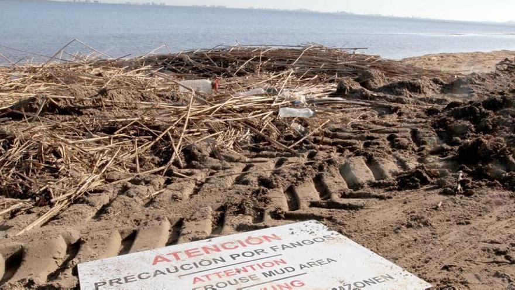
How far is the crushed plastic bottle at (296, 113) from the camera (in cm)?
602.7
